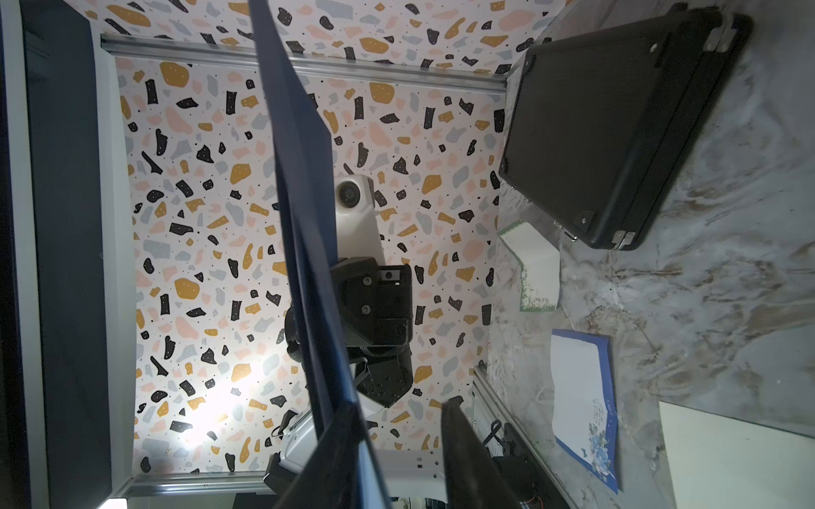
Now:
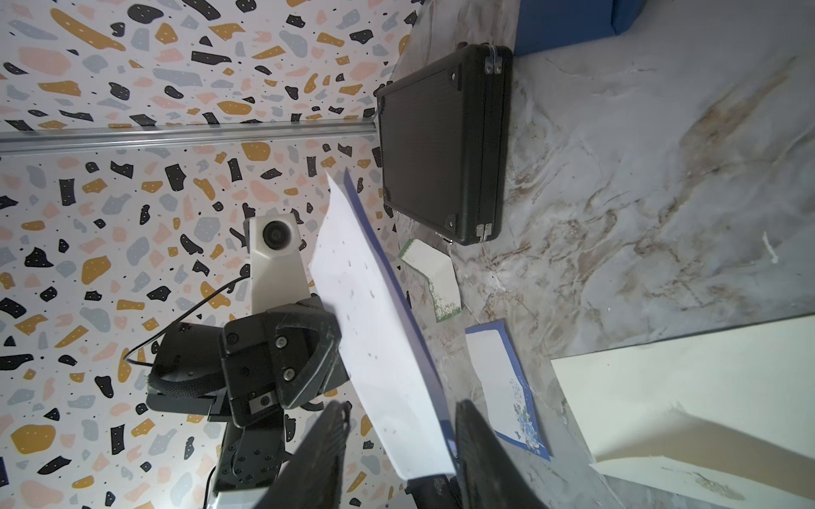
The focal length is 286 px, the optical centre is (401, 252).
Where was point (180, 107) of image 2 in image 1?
[328, 38]
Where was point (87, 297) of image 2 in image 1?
[231, 194]
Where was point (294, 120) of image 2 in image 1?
[424, 66]
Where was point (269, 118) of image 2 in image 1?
[401, 61]
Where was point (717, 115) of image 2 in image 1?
out of view
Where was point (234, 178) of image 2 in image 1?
[357, 116]
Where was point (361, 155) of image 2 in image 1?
[480, 115]
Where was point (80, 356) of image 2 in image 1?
[221, 239]
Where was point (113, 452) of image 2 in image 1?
[232, 318]
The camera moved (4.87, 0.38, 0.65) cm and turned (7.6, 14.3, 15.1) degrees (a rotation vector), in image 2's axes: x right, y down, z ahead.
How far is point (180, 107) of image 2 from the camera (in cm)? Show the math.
Match in image 1: (328, 38)
Lens distortion: small, but non-square pixels can throw off triangulation
Estimated depth: about 59.1 cm
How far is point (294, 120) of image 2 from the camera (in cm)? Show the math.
Match in image 1: (424, 66)
Lens distortion: small, but non-square pixels can throw off triangulation
Estimated depth: about 72.9 cm
